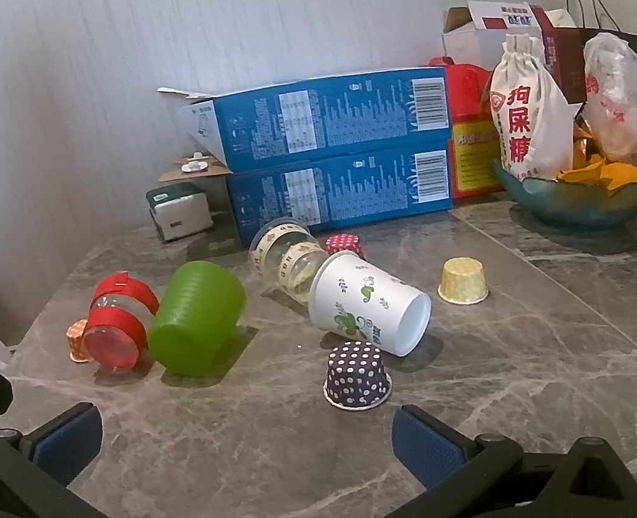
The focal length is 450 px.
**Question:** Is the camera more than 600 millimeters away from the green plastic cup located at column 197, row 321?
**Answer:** no

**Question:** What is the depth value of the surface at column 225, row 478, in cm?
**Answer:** 25.6 centimeters

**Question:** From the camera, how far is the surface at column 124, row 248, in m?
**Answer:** 0.708 meters

